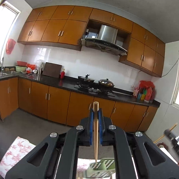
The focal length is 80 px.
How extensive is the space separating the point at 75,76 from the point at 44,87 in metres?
0.729

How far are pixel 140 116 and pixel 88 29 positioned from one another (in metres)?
2.168

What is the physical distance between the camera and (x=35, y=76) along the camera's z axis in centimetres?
141.3

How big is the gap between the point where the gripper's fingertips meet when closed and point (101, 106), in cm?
128.2

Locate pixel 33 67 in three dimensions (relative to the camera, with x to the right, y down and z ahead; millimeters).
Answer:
(-1297, -495, 1621)

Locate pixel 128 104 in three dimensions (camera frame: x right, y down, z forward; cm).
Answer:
(70.1, 26.9, 138.8)

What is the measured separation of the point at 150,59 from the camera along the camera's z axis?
1.417 metres

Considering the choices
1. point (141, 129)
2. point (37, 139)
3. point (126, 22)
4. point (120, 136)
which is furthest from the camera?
point (141, 129)

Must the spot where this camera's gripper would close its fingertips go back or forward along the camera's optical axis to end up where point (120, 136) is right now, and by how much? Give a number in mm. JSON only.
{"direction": "back", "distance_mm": 70}

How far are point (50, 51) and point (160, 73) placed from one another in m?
2.669

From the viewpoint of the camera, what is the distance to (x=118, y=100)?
136.2cm

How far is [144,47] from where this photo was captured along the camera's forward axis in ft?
4.440

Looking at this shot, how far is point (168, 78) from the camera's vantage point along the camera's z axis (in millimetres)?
1287

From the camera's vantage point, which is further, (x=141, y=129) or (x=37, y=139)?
(x=141, y=129)

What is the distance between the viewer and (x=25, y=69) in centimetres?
150.7

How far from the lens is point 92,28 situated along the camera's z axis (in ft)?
5.124

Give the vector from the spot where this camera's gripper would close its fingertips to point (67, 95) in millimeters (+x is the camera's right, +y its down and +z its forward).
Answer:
(-357, 60, 1174)

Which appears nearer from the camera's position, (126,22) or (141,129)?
(126,22)

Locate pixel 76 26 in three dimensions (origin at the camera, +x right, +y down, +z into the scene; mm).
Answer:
(-256, -1151, 1237)

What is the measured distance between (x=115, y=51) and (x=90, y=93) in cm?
95.9

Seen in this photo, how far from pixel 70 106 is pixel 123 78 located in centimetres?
130.2

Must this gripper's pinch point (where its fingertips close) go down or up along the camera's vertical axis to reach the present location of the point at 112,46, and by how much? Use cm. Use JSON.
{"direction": "up", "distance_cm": 77.4}

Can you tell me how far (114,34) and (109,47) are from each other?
0.341 meters

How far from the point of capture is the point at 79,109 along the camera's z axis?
1367 mm

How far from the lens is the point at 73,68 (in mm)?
1763

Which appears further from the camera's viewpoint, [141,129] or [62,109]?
[141,129]

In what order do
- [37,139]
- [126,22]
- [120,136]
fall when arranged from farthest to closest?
[126,22]
[37,139]
[120,136]
